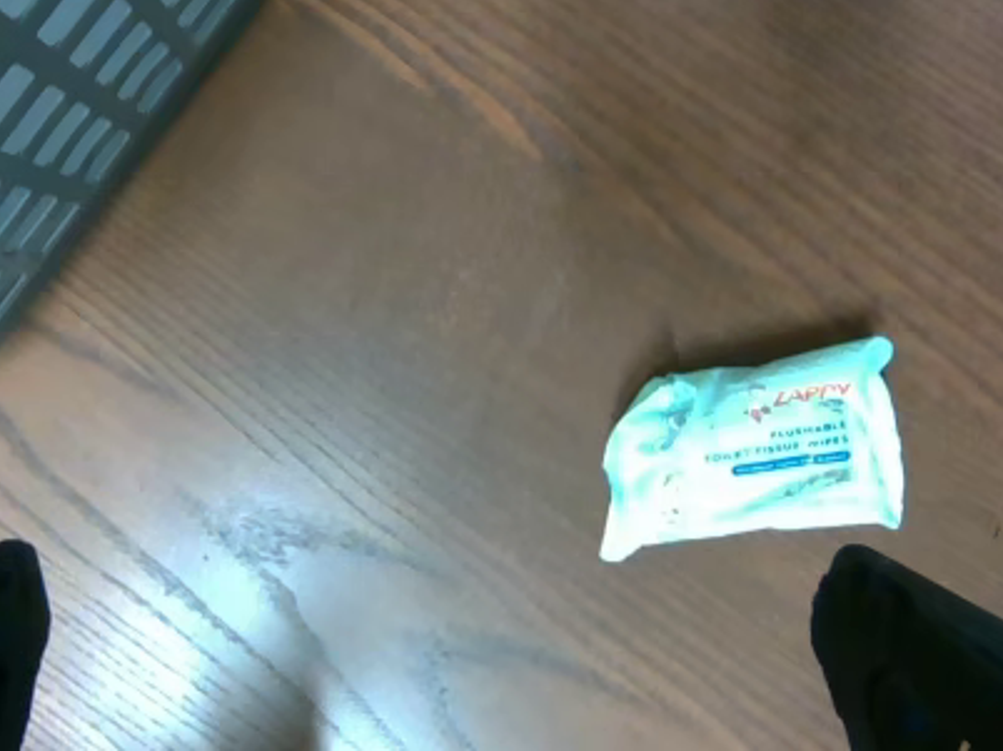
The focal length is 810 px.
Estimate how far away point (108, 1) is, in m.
0.25
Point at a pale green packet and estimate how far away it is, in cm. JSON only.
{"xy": [749, 447], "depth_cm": 32.5}
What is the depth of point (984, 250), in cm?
35.9
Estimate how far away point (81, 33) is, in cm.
25.0
